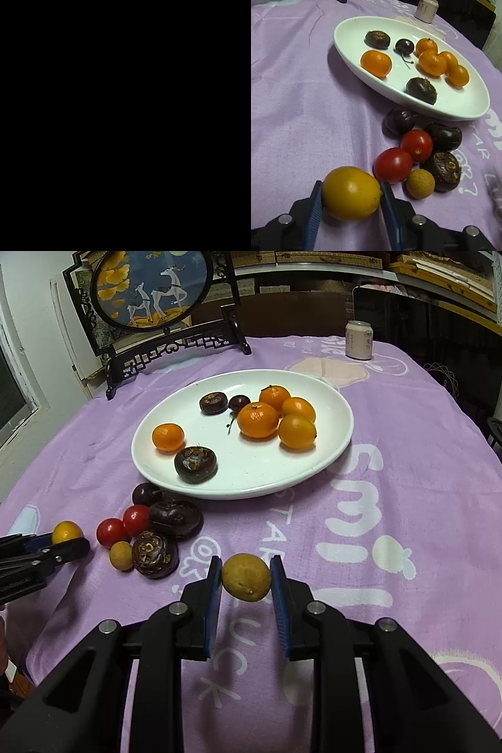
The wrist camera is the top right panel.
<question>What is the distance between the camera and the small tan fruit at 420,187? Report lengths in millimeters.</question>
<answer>138 mm.</answer>
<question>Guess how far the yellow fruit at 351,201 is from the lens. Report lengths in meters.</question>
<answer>0.093 m.</answer>
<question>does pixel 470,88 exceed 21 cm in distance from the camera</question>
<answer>Yes.</answer>
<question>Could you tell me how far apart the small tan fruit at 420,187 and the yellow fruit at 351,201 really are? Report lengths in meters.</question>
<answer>0.067 m.</answer>
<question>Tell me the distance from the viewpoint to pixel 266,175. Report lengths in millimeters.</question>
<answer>115 mm.</answer>
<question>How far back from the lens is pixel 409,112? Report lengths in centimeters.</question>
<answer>17.1 cm.</answer>
